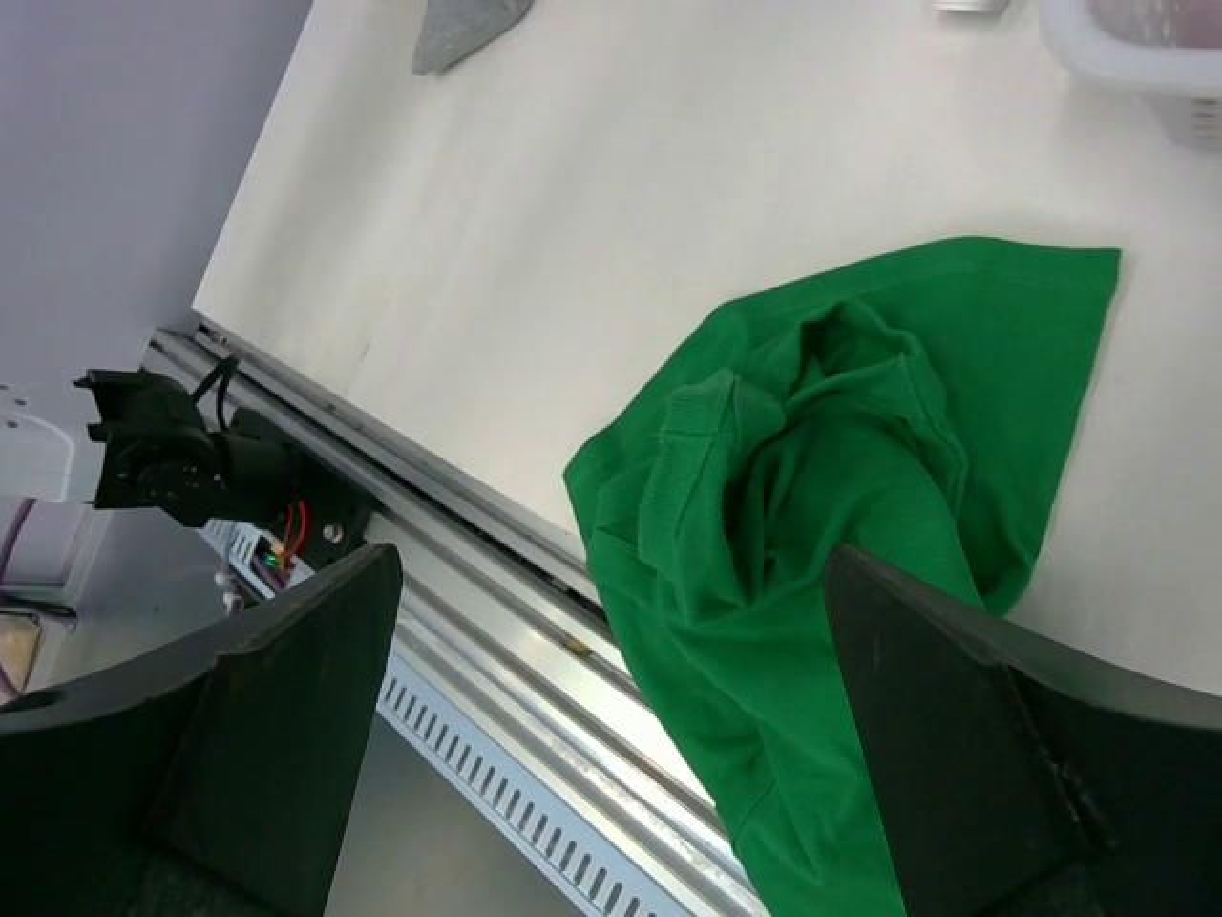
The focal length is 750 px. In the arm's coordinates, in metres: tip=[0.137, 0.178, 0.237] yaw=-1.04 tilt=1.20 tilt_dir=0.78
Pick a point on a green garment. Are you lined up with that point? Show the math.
Green garment: pixel (881, 405)
Where the gripper would land if it went straight down: (892, 614)
Error right in the image ≈ 0.015 m
Error up in the image ≈ 0.079 m
Image right, in the arm's axes = (cos(yaw), sin(yaw)) = (cos(-1.04), sin(-1.04)) = (0.506, -0.862)
Image up, in the arm's axes = (-sin(yaw), cos(yaw)) = (0.862, 0.506)
Move = error right × image right + error up × image up = 0.015 × (0.506, -0.862) + 0.079 × (0.862, 0.506) = (0.076, 0.027) m
Target = tip + move = (0.137, 0.178) + (0.076, 0.027) = (0.213, 0.205) m
Length of the move = √(0.076² + 0.027²) = 0.081 m
Lined up (within 0.02 m)? 0.081 ≥ 0.02, so no
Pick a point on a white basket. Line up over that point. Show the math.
White basket: pixel (1177, 86)
Where the gripper would land if it went straight down: (892, 614)
Error right in the image ≈ 0.121 m
Error up in the image ≈ 0.143 m
Image right, in the arm's axes = (cos(yaw), sin(yaw)) = (cos(-1.04), sin(-1.04)) = (0.506, -0.862)
Image up, in the arm's axes = (-sin(yaw), cos(yaw)) = (0.862, 0.506)
Move = error right × image right + error up × image up = 0.121 × (0.506, -0.862) + 0.143 × (0.862, 0.506) = (0.184, -0.032) m
Target = tip + move = (0.137, 0.178) + (0.184, -0.032) = (0.321, 0.146) m
Length of the move = √(0.184² + (-0.032)²) = 0.187 m
Lined up already (within 0.02 m)? 0.187 ≥ 0.02, so no
